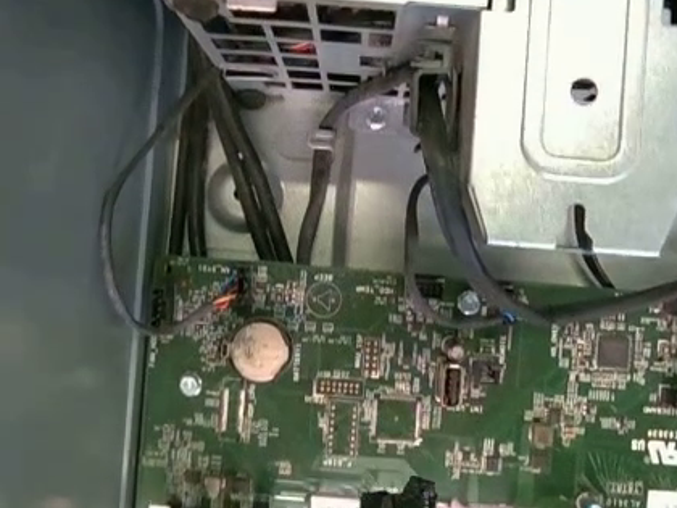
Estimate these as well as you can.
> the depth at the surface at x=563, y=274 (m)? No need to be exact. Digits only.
0.23
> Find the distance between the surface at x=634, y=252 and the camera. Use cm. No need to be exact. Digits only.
14
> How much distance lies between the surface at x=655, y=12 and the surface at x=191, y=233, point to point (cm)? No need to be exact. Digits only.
17
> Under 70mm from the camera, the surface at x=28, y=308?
No.
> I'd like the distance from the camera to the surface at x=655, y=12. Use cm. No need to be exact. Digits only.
14
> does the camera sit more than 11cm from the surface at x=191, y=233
Yes.
